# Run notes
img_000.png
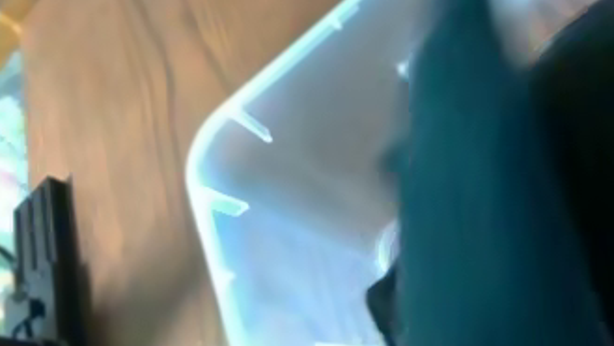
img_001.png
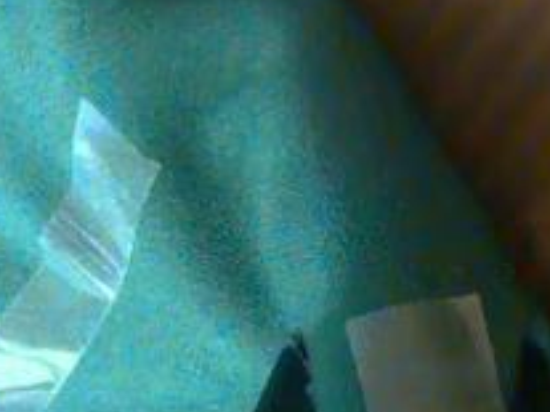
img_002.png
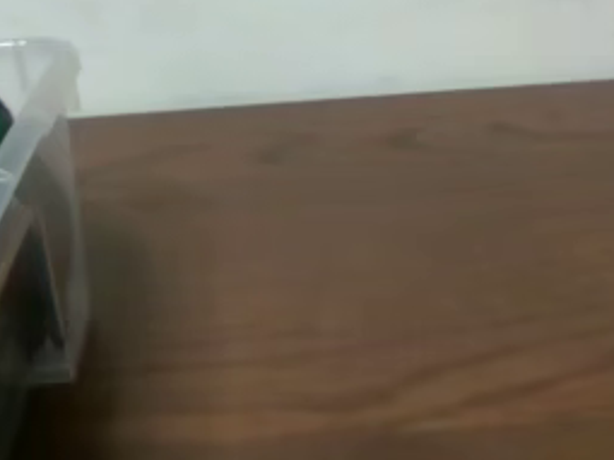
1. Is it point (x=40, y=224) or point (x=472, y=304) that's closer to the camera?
point (x=40, y=224)
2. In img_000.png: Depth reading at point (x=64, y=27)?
723 millimetres
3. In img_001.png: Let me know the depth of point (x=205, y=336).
111 millimetres
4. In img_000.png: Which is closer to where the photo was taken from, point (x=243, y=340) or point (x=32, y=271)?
point (x=243, y=340)
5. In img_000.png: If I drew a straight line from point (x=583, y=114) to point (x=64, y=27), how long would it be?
673 millimetres
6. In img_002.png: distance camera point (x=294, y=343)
377 millimetres
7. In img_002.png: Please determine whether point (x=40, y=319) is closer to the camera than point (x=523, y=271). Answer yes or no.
yes
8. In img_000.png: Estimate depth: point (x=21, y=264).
533 millimetres
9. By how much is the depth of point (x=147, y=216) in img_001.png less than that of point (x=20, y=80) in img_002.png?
233 millimetres
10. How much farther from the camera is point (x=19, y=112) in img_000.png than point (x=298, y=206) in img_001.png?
852 millimetres
